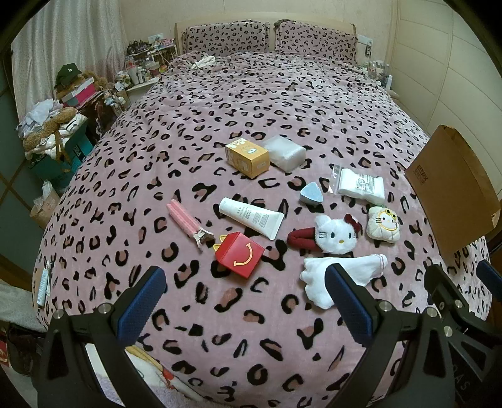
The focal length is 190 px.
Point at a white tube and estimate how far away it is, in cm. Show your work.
Pixel: (265, 221)
Edges: (220, 202), (279, 227)
Apparent size = sqrt((279 - 220)**2 + (227 - 202)**2) = 64 px
True size ~ 10.5 cm
Distance = focal length * true size / apparent size = 190 * 10.5 / 64 = 31.2 cm
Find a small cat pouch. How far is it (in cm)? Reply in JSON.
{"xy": [382, 227], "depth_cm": 27.1}
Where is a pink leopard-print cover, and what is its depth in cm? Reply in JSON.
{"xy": [251, 342], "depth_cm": 22.6}
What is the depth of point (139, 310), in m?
0.073
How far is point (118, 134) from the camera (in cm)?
54.2
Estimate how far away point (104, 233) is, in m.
0.326
